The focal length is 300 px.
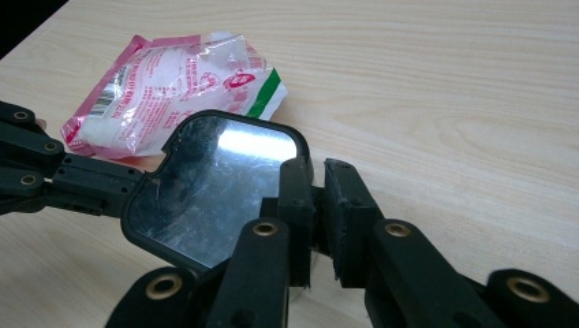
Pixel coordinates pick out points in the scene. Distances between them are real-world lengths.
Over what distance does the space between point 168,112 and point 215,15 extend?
6.89 inches

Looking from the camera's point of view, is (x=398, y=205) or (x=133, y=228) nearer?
(x=133, y=228)

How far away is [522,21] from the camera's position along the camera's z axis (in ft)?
0.833

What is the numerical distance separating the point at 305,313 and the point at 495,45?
0.259 metres

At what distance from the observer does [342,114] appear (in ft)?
0.801

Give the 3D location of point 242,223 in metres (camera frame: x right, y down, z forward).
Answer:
(-0.016, 0.020, 0.099)

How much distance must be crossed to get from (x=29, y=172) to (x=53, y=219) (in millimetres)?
158

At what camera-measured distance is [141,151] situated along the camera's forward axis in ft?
0.784

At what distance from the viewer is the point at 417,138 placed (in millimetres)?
218

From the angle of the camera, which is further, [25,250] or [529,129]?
[25,250]

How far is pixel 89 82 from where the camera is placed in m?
0.345

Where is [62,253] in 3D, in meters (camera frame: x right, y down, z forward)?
(-0.180, 0.071, 0.233)

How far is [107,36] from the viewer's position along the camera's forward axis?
39.2cm

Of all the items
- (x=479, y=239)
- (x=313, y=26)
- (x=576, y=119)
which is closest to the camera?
(x=479, y=239)

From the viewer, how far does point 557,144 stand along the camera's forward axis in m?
0.194

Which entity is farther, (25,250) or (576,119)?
(25,250)

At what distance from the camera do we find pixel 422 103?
233 millimetres

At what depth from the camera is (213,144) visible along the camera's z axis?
0.141 metres

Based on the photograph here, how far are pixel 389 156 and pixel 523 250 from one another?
95 mm

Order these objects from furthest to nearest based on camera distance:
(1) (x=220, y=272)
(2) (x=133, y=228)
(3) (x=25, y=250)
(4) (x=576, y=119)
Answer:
(3) (x=25, y=250)
(4) (x=576, y=119)
(2) (x=133, y=228)
(1) (x=220, y=272)

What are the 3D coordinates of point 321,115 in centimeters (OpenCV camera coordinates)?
(2.7, -4.0, 24.8)

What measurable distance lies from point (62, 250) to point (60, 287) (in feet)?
0.099

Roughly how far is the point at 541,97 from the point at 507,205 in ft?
0.308
